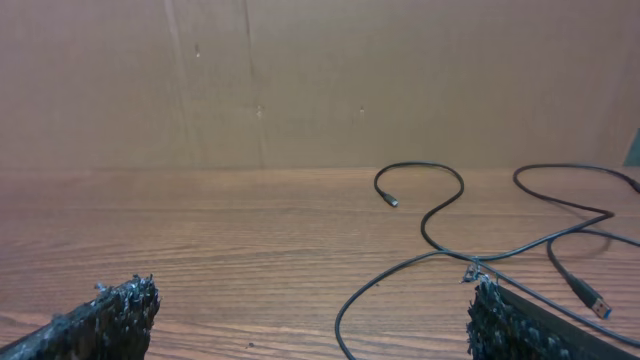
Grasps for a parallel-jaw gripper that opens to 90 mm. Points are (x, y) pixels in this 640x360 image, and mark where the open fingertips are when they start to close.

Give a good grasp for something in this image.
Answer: [[557, 295], [615, 298]]

